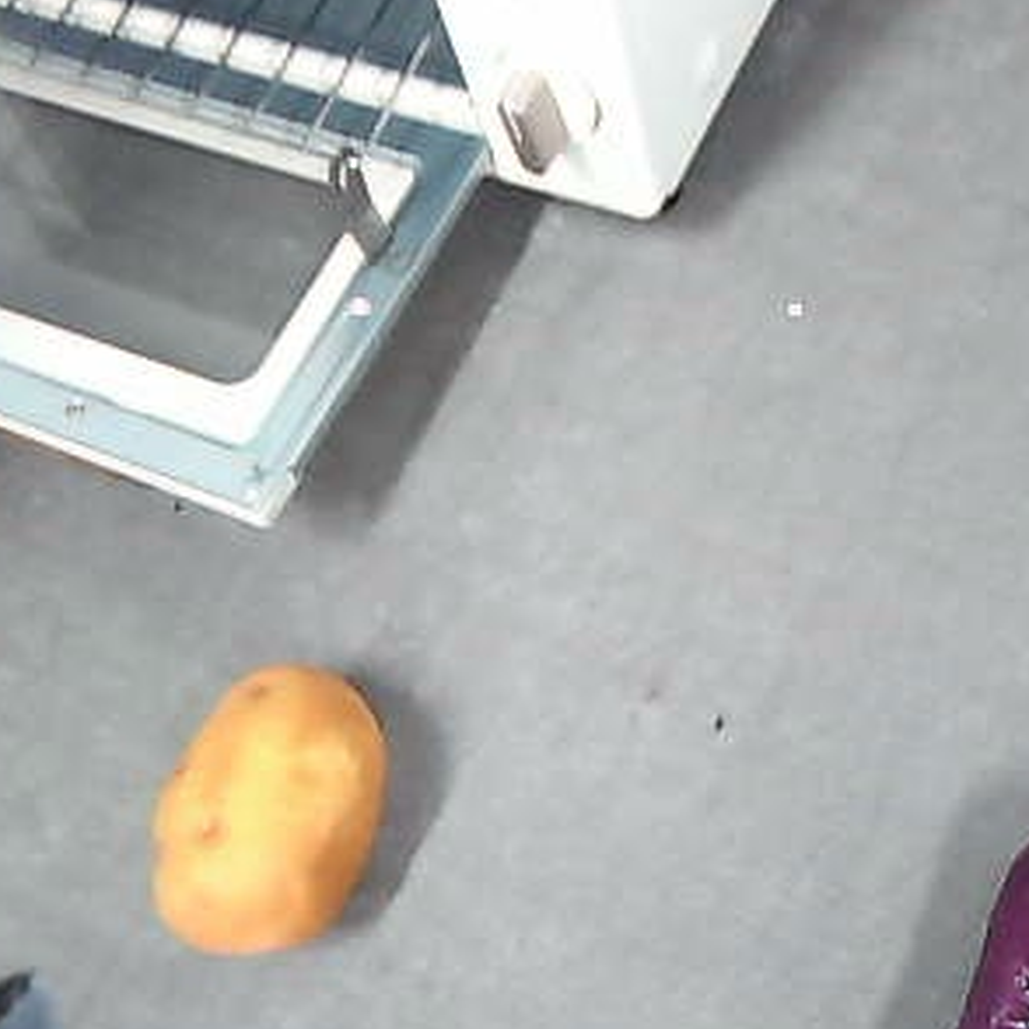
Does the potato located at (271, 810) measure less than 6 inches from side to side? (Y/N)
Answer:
Y
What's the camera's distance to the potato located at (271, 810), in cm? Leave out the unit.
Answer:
46.0
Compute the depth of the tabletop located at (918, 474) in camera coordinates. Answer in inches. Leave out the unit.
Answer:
20.4
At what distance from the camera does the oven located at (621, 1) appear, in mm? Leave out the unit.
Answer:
457
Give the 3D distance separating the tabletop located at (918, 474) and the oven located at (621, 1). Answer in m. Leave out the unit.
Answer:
0.172
